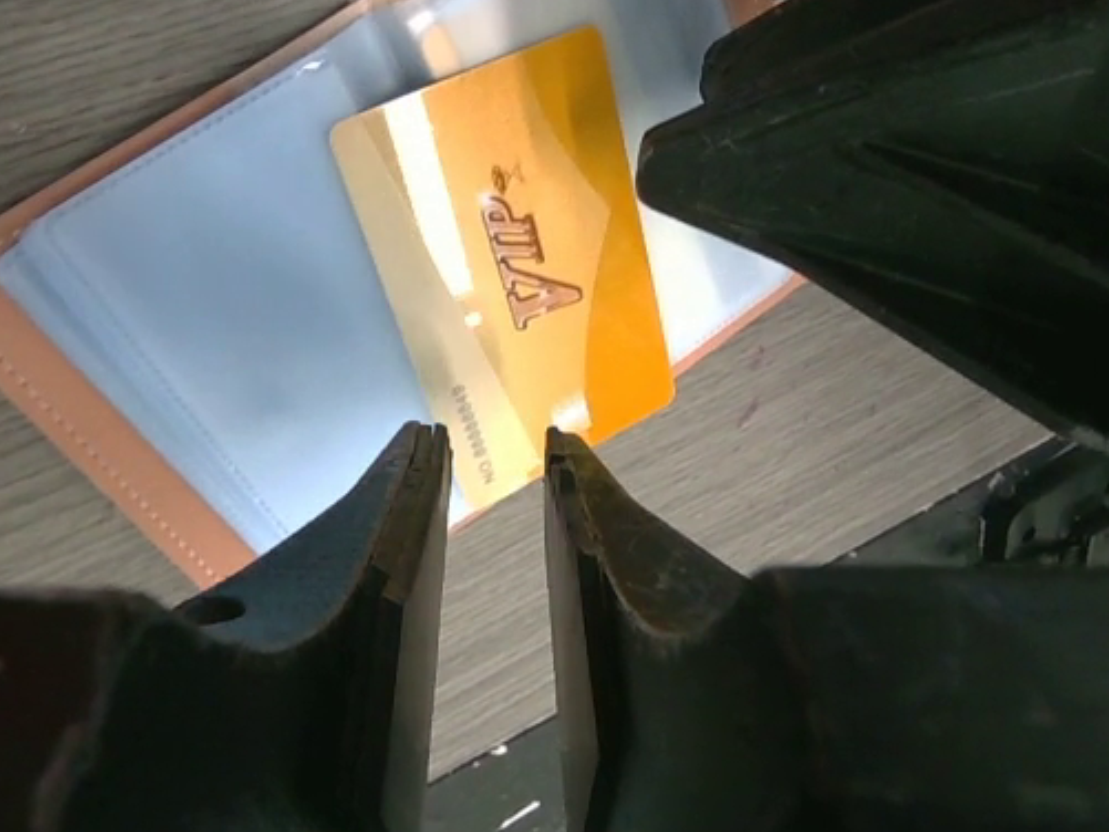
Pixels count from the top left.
(1) In a left-right flipped copy of this picture, which side would the gold card at (x=488, y=180) be on relative to the wallet, right or left? Format: JSON
Solution: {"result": "left"}
(2) If my eyes are on the wallet and I'm where the camera is, should I glance left or right to spot the gold card at (x=488, y=180)? Format: JSON
Solution: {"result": "right"}
(3) If you slide a card upward over the picture from the bottom, which of the wallet or the gold card at (x=488, y=180) disappears later? Format: JSON
Solution: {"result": "the gold card"}
